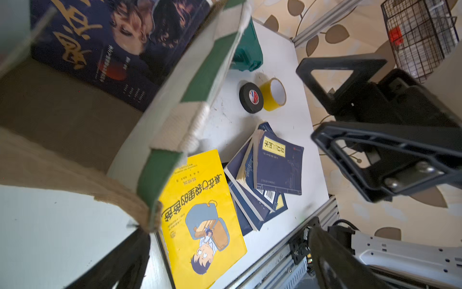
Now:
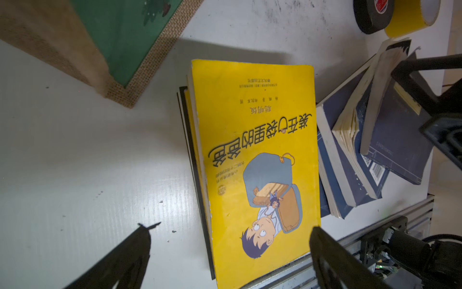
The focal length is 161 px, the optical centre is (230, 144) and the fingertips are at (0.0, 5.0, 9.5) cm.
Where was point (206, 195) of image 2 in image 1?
[163, 240]
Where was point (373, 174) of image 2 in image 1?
[267, 197]
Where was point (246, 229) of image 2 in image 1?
[193, 255]
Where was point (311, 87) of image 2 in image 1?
[218, 159]
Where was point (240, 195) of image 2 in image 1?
[185, 234]
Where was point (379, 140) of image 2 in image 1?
[262, 178]
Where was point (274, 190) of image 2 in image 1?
[207, 225]
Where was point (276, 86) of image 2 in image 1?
[196, 166]
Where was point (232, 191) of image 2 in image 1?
[179, 233]
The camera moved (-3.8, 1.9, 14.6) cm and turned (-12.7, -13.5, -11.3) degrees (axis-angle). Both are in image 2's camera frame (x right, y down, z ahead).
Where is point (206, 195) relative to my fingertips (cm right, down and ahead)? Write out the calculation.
In image 1: (163, 240)
Lens distortion: small, but non-square pixels can throw off triangulation
Depth ≈ 15.3 cm
Right of the camera ≈ -2.3 cm
Down from the camera ≈ 4.6 cm
From the fingertips = (right, down, depth) - fingertips = (-2.3, 4.6, 15.3) - (0.0, 5.0, 9.5) = (-2.3, -0.4, 5.8) cm
Is that point where the fingertips would close? no
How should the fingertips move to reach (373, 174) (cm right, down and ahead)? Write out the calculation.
In image 1: (267, 197)
Lens distortion: small
Corrected for the turn = (267, 197) rotated by (12.7, 13.5, 11.3) degrees = (298, 172)
Parallax in x = 298 - 373 = -75 px
Pixels from centre = 298 - 230 = 68 px
Depth = (focal length * move right - pixels from centre * move ahead) / parallax = (161 * (-3.8) - 68 * 14.6) / (-75) = (-611.8 - 992.8) / (-75) = -1604.6 / (-75) = 21.4 cm
Right of the camera ≈ 19.1 cm
Down from the camera ≈ 3.7 cm
From the fingertips = (right, down, depth) - fingertips = (19.1, 3.7, 21.4) - (0.0, 5.0, 9.5) = (19.1, -1.3, 11.9) cm
Is that point where the fingertips would close? no
